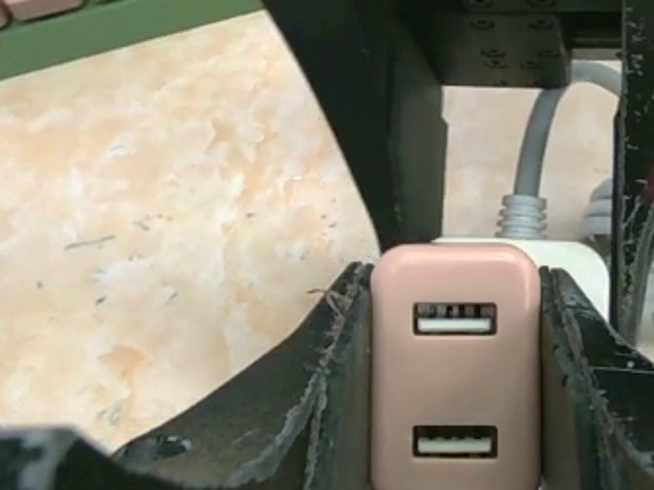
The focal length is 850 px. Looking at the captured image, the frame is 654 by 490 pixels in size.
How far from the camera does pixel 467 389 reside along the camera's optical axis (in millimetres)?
124

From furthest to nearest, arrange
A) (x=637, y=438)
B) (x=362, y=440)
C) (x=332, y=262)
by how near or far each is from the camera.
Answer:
(x=332, y=262) → (x=362, y=440) → (x=637, y=438)

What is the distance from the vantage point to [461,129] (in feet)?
1.386

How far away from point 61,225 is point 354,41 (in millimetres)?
294

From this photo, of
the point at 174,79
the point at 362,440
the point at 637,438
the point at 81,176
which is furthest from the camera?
the point at 174,79

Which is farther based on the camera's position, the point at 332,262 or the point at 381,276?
the point at 332,262

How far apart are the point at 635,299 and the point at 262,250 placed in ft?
0.744

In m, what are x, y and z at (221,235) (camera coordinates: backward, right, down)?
(-0.412, -0.048, -0.005)

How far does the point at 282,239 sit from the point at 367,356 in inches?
11.79

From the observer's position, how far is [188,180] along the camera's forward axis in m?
0.442

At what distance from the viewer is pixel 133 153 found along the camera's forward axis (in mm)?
466

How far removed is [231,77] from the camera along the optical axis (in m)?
0.490

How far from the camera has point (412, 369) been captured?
12.5 cm

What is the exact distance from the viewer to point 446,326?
125 mm

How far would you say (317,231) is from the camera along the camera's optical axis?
0.401 meters

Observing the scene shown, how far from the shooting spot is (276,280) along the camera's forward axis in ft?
1.268

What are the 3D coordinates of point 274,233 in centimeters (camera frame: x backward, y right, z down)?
(-40.6, -2.3, -0.6)

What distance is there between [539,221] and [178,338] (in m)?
0.204

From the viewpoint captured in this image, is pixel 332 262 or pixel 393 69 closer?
pixel 393 69

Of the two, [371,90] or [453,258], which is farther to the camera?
[371,90]

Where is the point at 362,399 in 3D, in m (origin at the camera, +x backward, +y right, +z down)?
(-0.100, 0.004, 0.018)

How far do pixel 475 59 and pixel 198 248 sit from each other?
21.9cm

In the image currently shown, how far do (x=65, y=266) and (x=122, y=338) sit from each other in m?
0.059
